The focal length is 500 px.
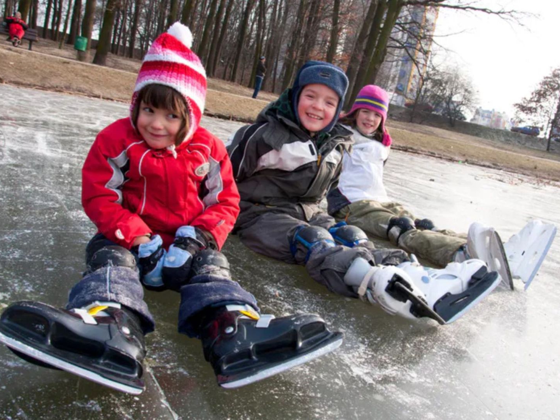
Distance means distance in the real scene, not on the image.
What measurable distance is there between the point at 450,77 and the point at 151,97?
123ft

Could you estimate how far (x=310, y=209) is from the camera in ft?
8.34

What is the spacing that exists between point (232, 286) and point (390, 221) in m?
1.77

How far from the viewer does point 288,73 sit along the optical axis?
69.7 ft

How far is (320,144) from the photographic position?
8.26 ft

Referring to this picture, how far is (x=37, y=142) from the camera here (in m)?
3.37

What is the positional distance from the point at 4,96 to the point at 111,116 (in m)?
1.05

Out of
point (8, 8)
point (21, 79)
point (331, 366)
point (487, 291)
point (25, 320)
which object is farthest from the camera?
point (8, 8)

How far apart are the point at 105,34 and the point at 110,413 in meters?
12.6

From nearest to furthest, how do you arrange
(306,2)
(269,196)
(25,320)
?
(25,320), (269,196), (306,2)

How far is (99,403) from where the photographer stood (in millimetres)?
1073

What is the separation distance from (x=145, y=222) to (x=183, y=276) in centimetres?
32

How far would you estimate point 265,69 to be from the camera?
18949 mm

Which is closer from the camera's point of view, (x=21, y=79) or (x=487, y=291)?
(x=487, y=291)

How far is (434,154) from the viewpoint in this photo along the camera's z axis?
10954mm

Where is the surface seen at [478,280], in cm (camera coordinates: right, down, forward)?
(75, 27, 188)

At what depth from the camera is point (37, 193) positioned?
2.35 meters

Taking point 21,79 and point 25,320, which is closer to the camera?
point 25,320

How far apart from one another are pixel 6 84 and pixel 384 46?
9.88 metres

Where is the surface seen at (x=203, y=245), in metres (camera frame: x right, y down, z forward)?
(-0.26, 0.12, 1.73)

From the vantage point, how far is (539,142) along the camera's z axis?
31.8 metres

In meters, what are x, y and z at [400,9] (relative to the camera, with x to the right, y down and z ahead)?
(3.25, -5.39, 13.46)
